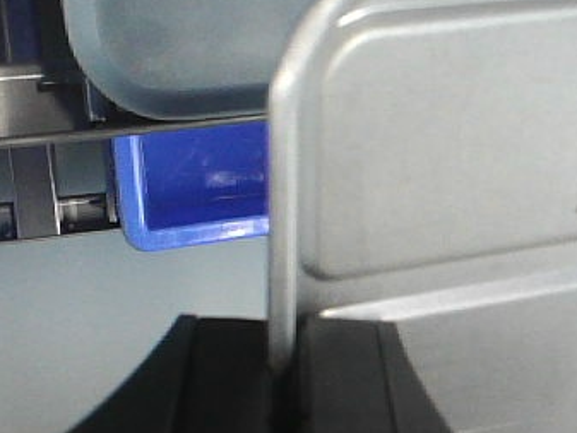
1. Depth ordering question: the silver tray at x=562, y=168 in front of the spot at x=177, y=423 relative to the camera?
no
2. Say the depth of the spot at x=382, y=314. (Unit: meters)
~0.144 m
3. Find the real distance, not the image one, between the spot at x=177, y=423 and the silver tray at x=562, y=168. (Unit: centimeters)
~9.2 cm
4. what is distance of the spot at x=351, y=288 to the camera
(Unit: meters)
~0.139 m
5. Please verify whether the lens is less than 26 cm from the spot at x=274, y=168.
yes
